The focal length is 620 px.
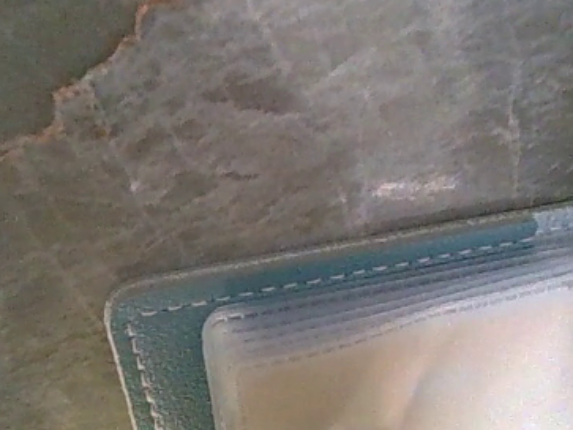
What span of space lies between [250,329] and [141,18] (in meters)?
0.038

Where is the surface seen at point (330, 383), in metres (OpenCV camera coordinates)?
(0.006, 0.022, 0.081)

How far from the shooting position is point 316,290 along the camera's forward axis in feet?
0.267

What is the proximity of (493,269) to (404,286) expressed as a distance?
1.4cm

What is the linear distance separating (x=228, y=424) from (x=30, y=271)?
0.031 meters

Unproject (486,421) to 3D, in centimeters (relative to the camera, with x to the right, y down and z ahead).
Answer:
(3.0, 3.1, 9.1)

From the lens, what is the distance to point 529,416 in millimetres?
94

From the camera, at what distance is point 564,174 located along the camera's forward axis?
0.279 ft

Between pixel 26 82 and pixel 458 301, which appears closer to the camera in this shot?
pixel 26 82

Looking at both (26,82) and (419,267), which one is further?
(419,267)

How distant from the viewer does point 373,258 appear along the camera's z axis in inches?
3.25

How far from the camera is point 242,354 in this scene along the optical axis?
0.076 meters

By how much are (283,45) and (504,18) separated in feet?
0.085

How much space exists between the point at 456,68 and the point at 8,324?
62mm

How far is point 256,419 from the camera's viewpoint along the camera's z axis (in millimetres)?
80

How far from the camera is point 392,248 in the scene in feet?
0.271

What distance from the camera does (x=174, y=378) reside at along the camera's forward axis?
0.083 meters

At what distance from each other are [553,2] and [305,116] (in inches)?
1.23

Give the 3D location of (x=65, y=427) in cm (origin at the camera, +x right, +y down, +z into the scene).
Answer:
(-3.1, 3.0, 8.5)

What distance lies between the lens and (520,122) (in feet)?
0.260
